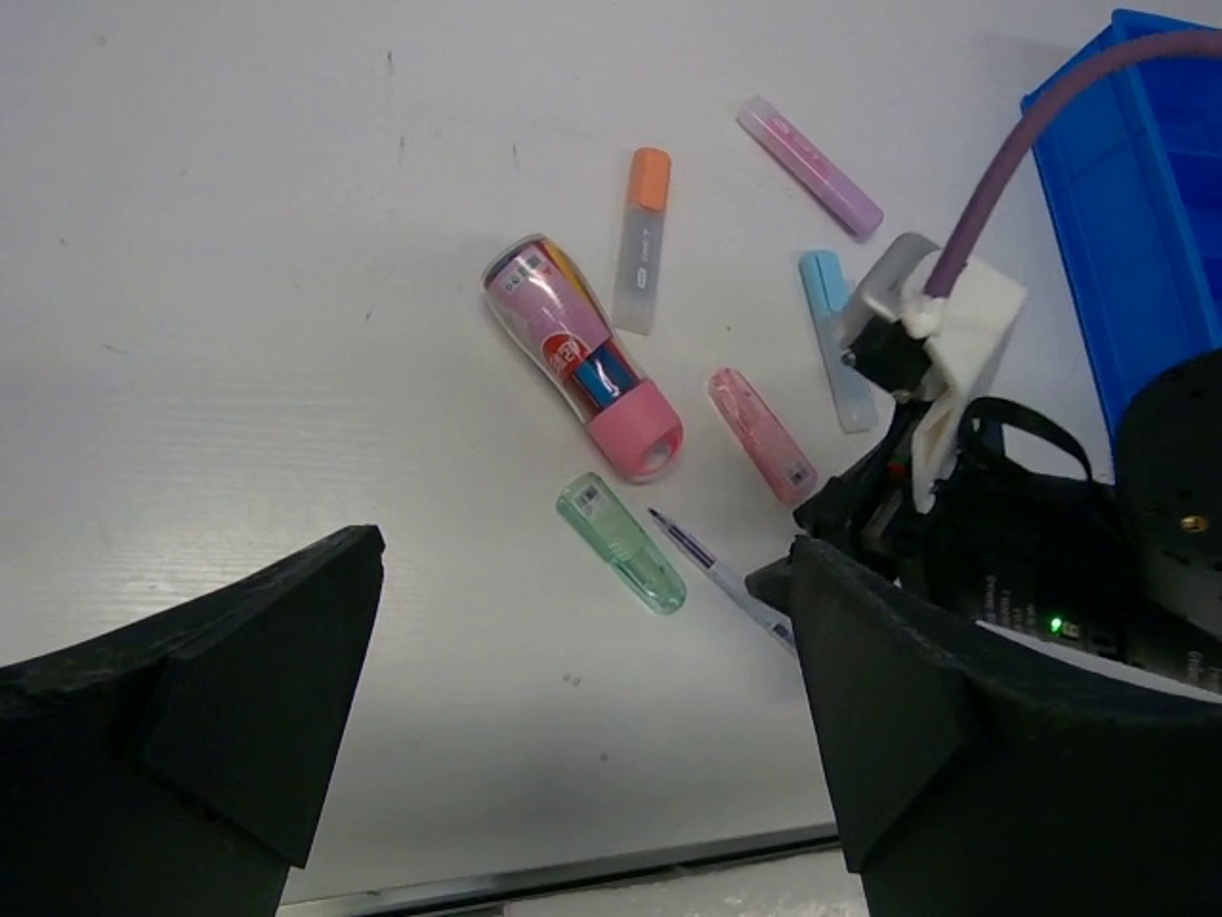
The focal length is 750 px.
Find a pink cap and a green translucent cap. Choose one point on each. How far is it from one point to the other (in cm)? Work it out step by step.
Pink cap: at (638, 430), depth ~ 37.3 cm
Green translucent cap: at (587, 501), depth ~ 38.1 cm
Gap in the image plane ~ 4.4 cm
Depth gap = 38.1 - 37.3 = 0.8 cm
Straight-line distance = sqrt(gap in the image plane**2 + depth gap**2) = sqrt(4.4**2 + 0.8**2) = 4.5 cm
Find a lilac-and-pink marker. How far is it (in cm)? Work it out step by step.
Pixel: (760, 119)
Edge pixels: (745, 104), (874, 228)
Span in pixels = sqrt((874 - 745)**2 + (228 - 104)**2) = 179 px
Actual span ~ 11.7 cm
Distance = focal length * actual span / span in pixels = 750 * 11.7 / 179 = 49.0 cm
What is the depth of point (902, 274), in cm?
22.4
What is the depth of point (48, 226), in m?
0.346
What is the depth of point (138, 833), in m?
0.075
